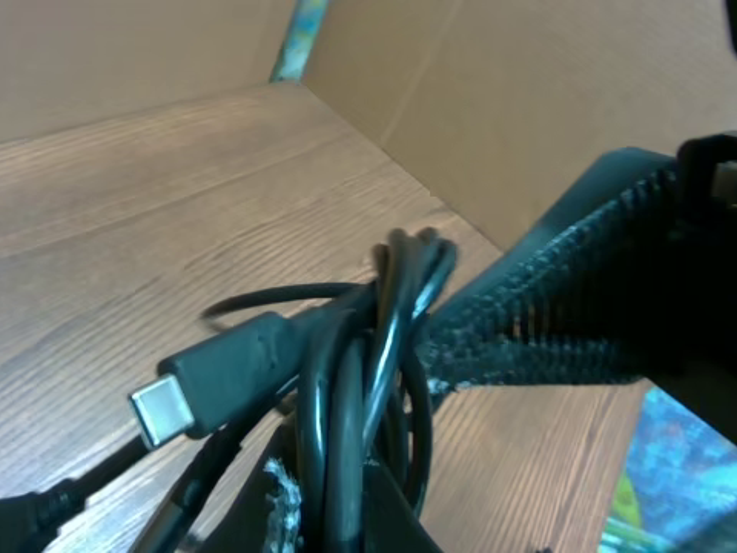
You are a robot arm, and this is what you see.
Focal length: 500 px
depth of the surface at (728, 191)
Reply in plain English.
The camera sees the surface at (728, 191) at a depth of 12.3 cm.
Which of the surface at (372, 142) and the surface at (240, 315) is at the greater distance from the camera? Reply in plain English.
Of the surface at (372, 142) and the surface at (240, 315), the more remote from the camera is the surface at (372, 142).
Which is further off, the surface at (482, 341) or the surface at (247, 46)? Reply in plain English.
When the surface at (482, 341) and the surface at (247, 46) are compared by camera distance, the farther is the surface at (247, 46).
